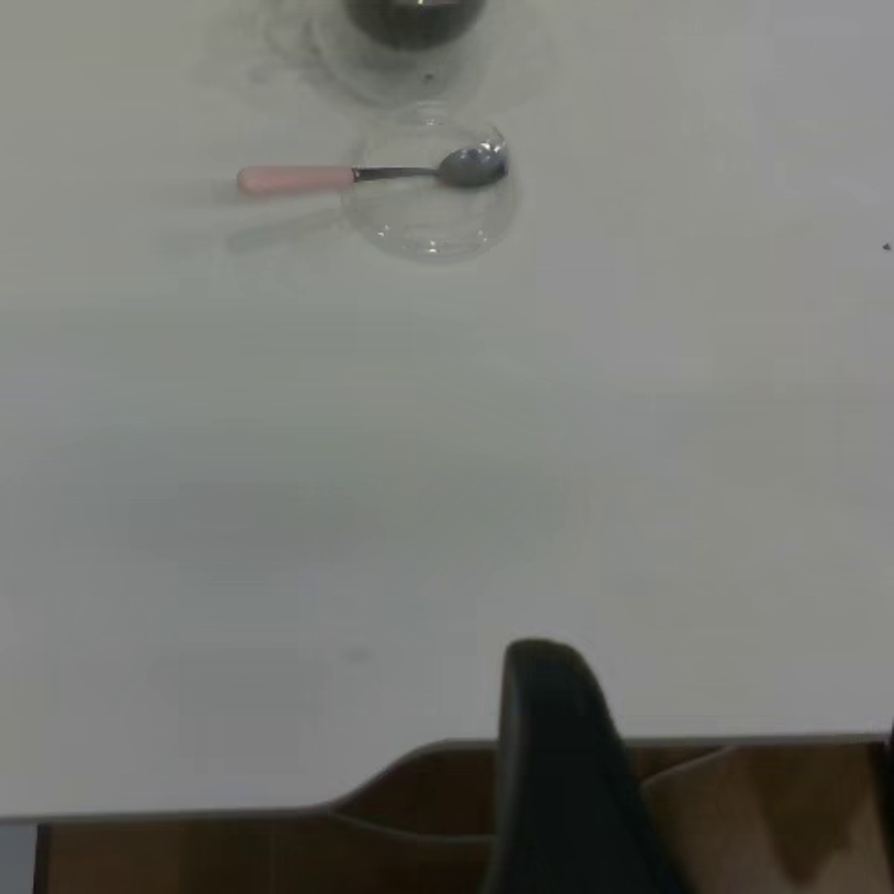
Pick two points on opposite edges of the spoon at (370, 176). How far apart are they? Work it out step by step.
True size ~ 13.6 cm
Edges: (240, 191), (507, 162)
Apparent size = sqrt((507 - 240)**2 + (191 - 162)**2) = 269 px
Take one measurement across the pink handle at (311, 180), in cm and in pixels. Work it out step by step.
True size ~ 5.7 cm
Edges: (239, 180), (352, 180)
Apparent size = 352 - 239 = 113 px
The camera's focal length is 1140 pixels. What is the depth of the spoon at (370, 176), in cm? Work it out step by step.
Distance from the camera = focal length * true size / apparent size = 1140 * 13.6 / 269 = 57.6 cm
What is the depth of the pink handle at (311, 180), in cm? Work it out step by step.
Distance from the camera = focal length * true size / apparent size = 1140 * 5.7 / 113 = 57.5 cm
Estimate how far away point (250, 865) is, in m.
1.124
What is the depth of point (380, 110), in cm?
59.6
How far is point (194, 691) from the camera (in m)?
0.470
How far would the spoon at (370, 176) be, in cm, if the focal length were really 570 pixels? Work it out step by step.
Distance from the camera = focal length * true size / apparent size = 570 * 13.6 / 269 = 28.8 cm
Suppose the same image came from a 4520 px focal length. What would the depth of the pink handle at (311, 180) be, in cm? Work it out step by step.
Distance from the camera = focal length * true size / apparent size = 4520 * 5.7 / 113 = 228.0 cm
